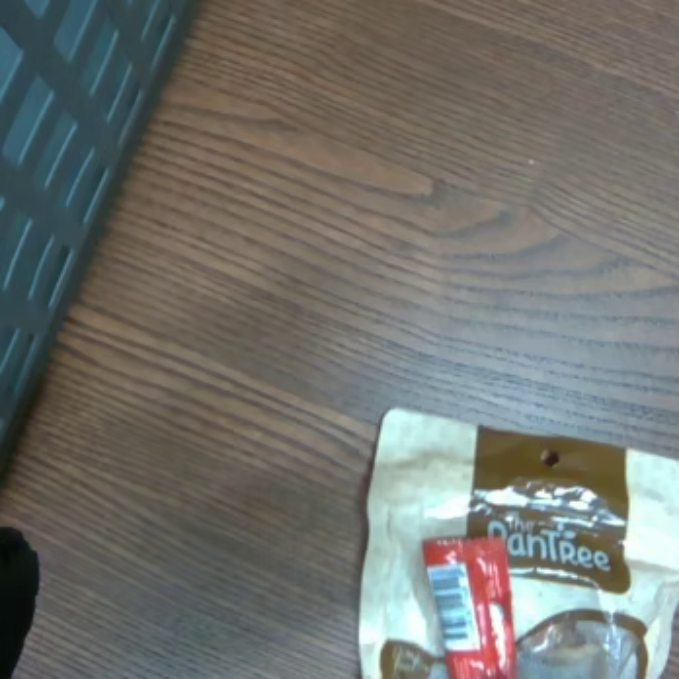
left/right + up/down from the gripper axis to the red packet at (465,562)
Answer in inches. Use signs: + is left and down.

[-1.8, 5.4]

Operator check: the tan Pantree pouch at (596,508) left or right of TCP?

right

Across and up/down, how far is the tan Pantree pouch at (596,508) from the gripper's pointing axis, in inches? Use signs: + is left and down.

[-4.2, 4.8]

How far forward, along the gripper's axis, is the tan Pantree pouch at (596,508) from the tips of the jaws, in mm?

153

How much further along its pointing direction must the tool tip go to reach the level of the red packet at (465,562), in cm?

13.6

